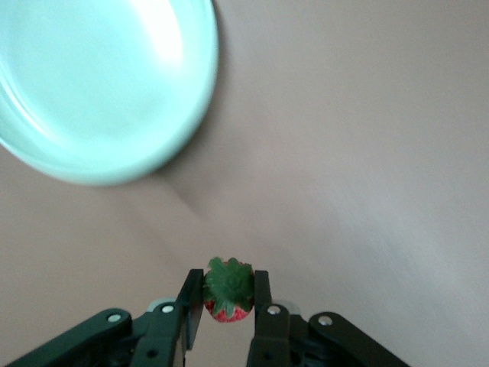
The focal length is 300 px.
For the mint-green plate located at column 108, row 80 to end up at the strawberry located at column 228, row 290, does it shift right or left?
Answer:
right
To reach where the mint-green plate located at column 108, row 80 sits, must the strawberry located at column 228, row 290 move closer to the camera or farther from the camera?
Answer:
farther
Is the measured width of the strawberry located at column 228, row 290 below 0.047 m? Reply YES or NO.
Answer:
YES
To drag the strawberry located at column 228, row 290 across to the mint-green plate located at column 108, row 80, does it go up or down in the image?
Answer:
up
